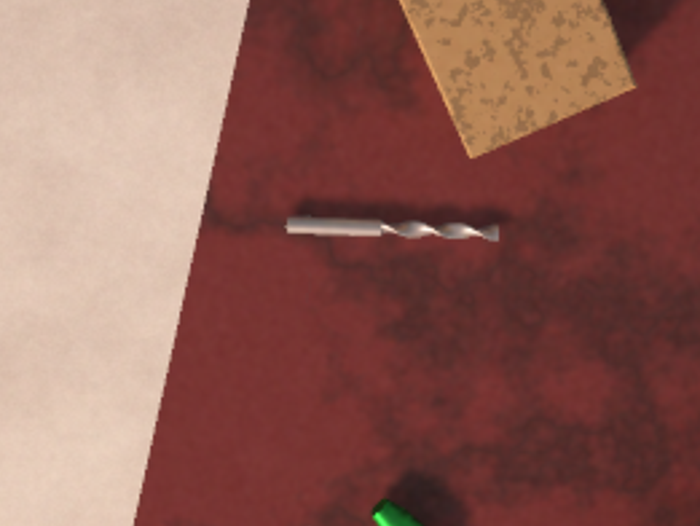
What's the camera's distance to the spot at pixel (38, 371)? No need to be exact. Use a full sentence. -> The z-distance from the camera to the spot at pixel (38, 371) is 32 cm.
Depth reading at the spot at pixel (510, 500)? No need to be exact. Use a full sentence. -> In camera coordinates, the spot at pixel (510, 500) has a depth of 33 cm.
The spot at pixel (468, 366) is how far from the camera? No need to be exact. Use a full sentence. -> In this image, the depth of the spot at pixel (468, 366) is roughly 32 cm.
what is distance between the spot at pixel (468, 366) and the spot at pixel (685, 242)
No need to be exact. Use a full sentence. -> Measured in 3D, the distance from the spot at pixel (468, 366) to the spot at pixel (685, 242) is 7 cm.
Please tell me the depth of the spot at pixel (685, 242) as seen from the camera. No need to be exact. Use a full sentence. -> The range from the camera to the spot at pixel (685, 242) is 30 cm.
Estimate, in the real 3D scene, the distance from the spot at pixel (510, 500) to the spot at pixel (38, 371). No need to be exact. Use a full sentence. -> Going straight from the spot at pixel (510, 500) to the spot at pixel (38, 371) covers 14 cm.
